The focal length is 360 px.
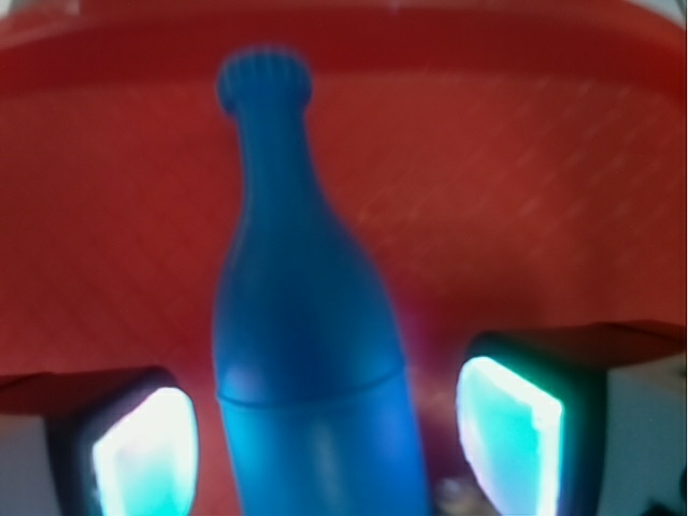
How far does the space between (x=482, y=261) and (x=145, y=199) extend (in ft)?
0.274

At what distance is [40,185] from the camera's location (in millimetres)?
87

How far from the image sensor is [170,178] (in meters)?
0.087

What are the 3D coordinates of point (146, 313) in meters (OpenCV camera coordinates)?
(-0.044, 0.012, 0.086)

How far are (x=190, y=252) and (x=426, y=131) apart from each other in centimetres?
6.4

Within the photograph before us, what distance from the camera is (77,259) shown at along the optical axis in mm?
85

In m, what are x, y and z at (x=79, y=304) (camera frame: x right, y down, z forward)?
(-0.061, 0.010, 0.085)

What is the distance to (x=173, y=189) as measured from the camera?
87 millimetres

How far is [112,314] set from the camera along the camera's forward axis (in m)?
0.085

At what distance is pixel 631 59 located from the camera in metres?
0.083

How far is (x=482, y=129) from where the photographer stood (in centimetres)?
8.5

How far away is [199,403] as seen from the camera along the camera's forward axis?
3.39 inches

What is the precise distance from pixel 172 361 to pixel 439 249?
7.0 centimetres

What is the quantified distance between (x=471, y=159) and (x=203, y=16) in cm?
7.7

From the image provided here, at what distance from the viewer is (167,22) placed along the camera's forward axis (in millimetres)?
87

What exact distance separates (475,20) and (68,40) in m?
0.108

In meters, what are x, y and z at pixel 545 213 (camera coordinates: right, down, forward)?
(0.053, -0.012, 0.083)
